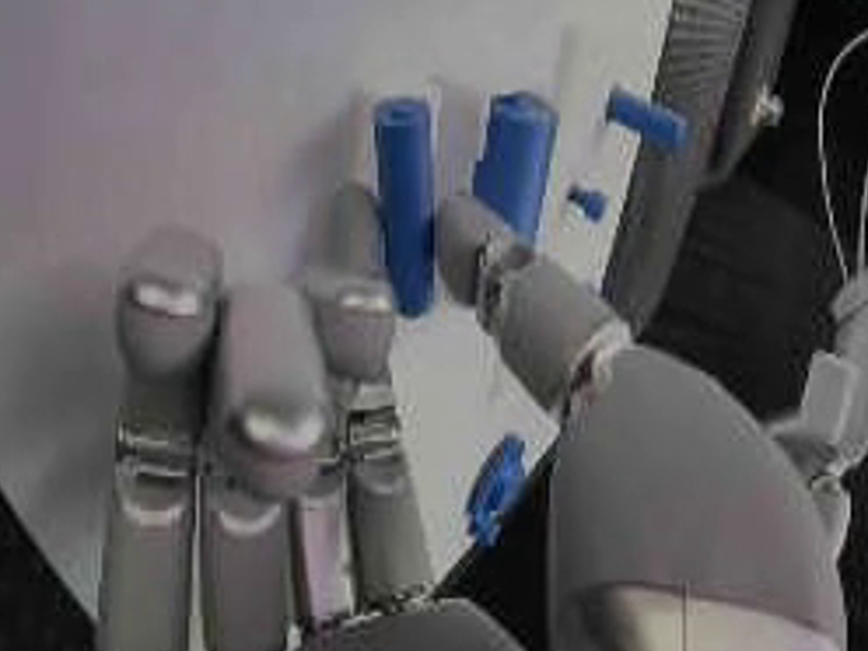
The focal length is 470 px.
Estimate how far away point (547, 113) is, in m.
0.142
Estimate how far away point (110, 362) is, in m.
0.095
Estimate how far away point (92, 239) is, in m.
0.082
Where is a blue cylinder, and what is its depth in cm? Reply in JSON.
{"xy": [509, 180], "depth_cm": 14.5}
